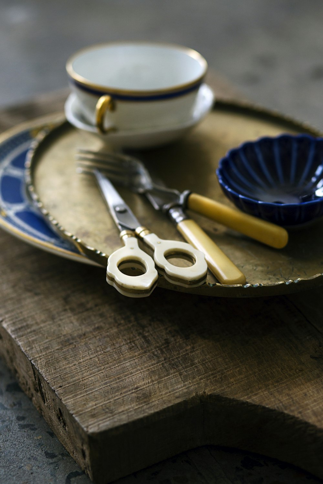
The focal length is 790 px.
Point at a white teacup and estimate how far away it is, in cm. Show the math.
Pixel: (136, 84)
Edges: (71, 85), (202, 82)
Apparent size = √((202 − 71)² + (85 − 82)²) = 131 px
Physical size ≈ 11.4 cm
Distance from the camera = focal length × physical size ÷ apparent size = 790 × 11.4 ÷ 131 = 68.7 cm
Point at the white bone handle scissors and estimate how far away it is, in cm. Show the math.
Pixel: (141, 256)
Edges: (82, 169), (185, 286)
Apparent size = √((185 − 82)² + (286 − 169)²) = 156 px
Physical size ≈ 10.3 cm
Distance from the camera = focal length × physical size ÷ apparent size = 790 × 10.3 ÷ 156 = 52.2 cm
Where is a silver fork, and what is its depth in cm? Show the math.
Pixel: (184, 200)
Edges: (78, 152), (286, 242)
Apparent size = √((286 − 78)² + (242 − 152)²) = 227 px
Physical size ≈ 17.0 cm
Distance from the camera = focal length × physical size ÷ apparent size = 790 × 17.0 ÷ 227 = 59.2 cm
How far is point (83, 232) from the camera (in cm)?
58.3
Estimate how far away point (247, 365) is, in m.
0.52
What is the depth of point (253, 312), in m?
0.56
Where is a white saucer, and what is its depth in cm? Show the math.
Pixel: (148, 133)
Edges: (70, 123), (201, 120)
Apparent size = √((201 − 70)² + (123 − 120)²) = 131 px
Physical size ≈ 10.9 cm
Distance from the camera = focal length × physical size ÷ apparent size = 790 × 10.9 ÷ 131 = 65.7 cm
